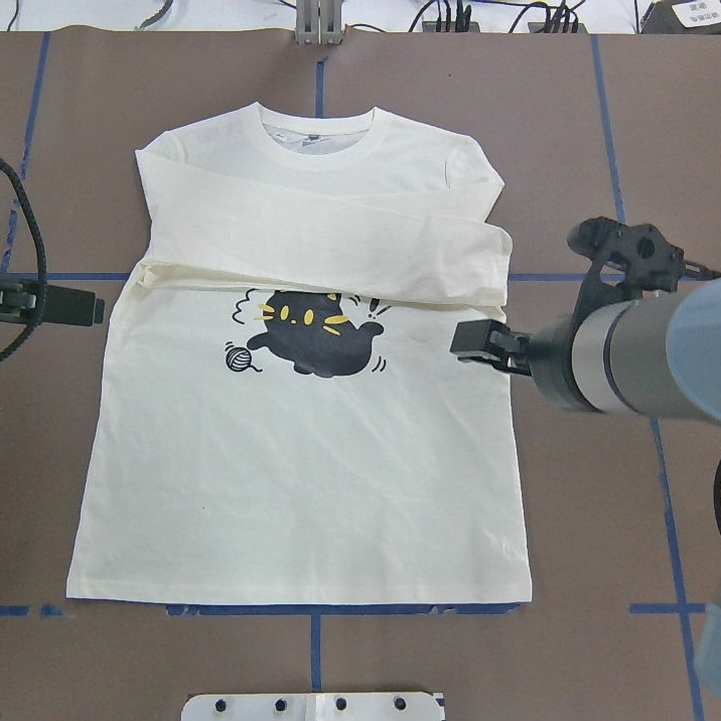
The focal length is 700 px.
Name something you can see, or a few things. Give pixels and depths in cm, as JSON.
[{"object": "aluminium frame post", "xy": [318, 22], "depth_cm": 99.2}]
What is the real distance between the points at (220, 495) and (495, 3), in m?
0.96
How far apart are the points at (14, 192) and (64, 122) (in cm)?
12.5
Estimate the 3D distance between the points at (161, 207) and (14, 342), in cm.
24.6
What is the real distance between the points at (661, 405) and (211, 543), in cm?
52.0
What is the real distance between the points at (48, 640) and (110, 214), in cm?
52.4
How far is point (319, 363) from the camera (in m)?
0.85
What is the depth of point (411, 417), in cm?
83.0
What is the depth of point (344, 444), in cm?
82.1
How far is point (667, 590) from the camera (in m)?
0.77
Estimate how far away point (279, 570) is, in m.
0.77
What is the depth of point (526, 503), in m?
0.80
